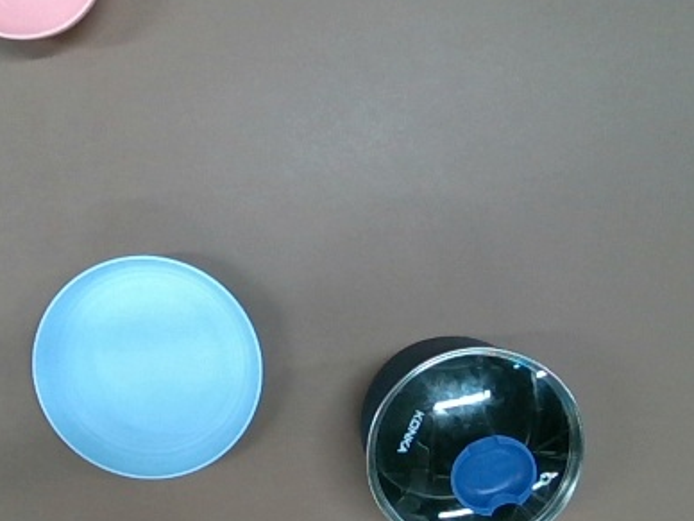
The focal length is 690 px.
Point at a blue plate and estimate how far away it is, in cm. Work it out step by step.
Pixel: (143, 355)
Edge pixels: (67, 287), (228, 448)
Span in the image = √((228 − 67)² + (448 − 287)²) = 228 px
Real span ≈ 19.6 cm
Depth = focal length × real span ÷ span in the image = 690 × 19.6 ÷ 228 = 59.3 cm
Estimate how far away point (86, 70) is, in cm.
57.7
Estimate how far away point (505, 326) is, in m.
0.607
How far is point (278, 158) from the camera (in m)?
0.587
